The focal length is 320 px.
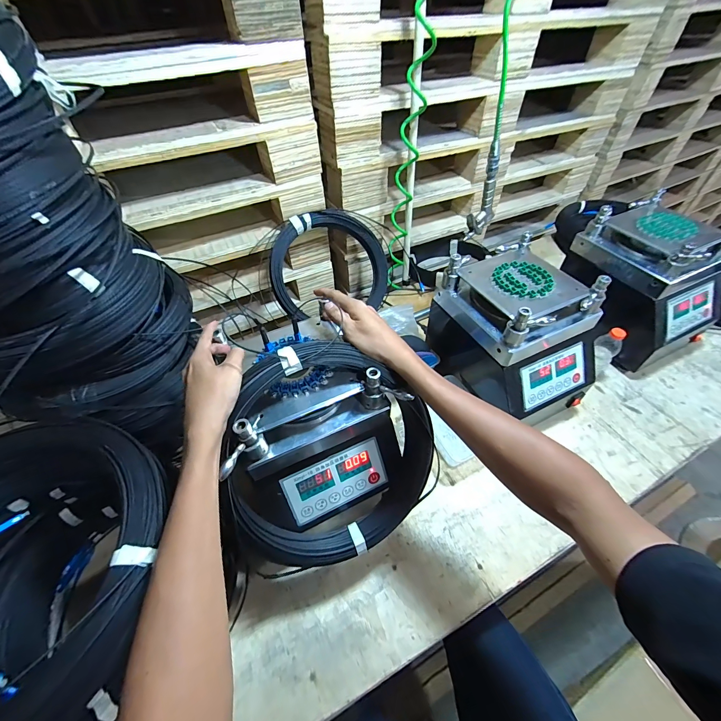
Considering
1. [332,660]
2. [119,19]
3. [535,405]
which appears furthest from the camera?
[119,19]

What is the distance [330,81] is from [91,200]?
0.518 meters

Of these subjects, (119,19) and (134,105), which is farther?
(119,19)

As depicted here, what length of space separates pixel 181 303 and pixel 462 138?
0.826 m

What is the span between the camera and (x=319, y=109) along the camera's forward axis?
762 mm

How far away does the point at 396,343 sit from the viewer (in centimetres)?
42.2

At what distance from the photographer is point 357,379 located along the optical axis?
45.8 centimetres

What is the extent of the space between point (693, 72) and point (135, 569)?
2.011 m

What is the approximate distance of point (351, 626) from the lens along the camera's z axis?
1.597 feet

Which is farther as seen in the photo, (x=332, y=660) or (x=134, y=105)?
(x=134, y=105)

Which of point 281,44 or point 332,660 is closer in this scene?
point 332,660

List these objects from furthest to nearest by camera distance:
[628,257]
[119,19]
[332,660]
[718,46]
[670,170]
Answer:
[119,19] > [670,170] > [718,46] > [628,257] > [332,660]

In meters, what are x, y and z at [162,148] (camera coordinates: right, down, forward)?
(-0.379, -0.406, 0.623)

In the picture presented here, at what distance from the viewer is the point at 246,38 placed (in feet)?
1.917

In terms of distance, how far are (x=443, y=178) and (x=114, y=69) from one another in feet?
2.684

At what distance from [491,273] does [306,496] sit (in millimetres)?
495

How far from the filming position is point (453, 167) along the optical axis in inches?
39.61

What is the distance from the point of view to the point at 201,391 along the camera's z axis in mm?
369

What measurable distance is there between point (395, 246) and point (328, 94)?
1.333ft

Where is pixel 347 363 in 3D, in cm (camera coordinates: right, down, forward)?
(-1.7, 0.4, 42.9)

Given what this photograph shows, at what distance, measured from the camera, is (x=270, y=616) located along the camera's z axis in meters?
0.499

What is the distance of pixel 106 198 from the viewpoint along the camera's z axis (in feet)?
1.613

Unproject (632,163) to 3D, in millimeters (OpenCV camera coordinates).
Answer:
(1080, -784, 1292)
